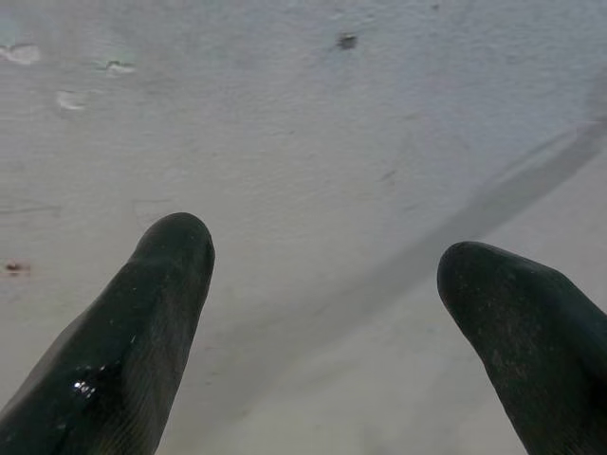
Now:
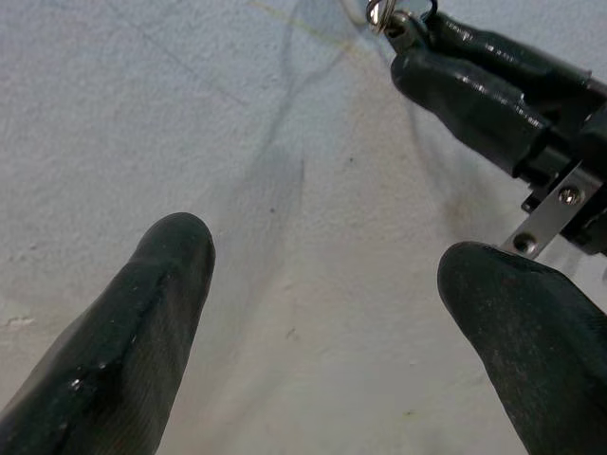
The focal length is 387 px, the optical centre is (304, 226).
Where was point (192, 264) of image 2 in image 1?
on the gripper
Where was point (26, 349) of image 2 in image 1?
[88, 96]
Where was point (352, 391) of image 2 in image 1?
[421, 262]
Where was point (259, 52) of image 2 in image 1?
out of view
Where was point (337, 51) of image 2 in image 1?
out of view
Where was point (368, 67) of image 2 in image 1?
out of view
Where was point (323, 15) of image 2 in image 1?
out of view
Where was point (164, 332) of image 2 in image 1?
on the gripper
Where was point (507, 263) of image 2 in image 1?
on the gripper
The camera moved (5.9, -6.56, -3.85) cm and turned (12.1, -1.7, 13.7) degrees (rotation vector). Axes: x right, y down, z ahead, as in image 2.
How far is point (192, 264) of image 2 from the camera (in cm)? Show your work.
In image 1: it moves with the camera, so can't triangulate
Depth ≈ 8.4 cm
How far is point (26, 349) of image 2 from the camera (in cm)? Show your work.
In image 1: (88, 96)
Lens distortion: small
Corrected for the turn = (88, 96) rotated by (-12.1, 1.7, -13.7) degrees = (96, 233)
Shift in y = 233 - 349 = -116 px
Pixels from centre = 233 - 226 = 7 px
Depth = (focal length · move down - pixels from centre · move ahead) / shift = (387 · (-6.56) - 7 · (-3.85)) / (-116) = (-2538.72 - (-26.95)) / (-116) = -2511.77 / (-116) = 21.7 cm
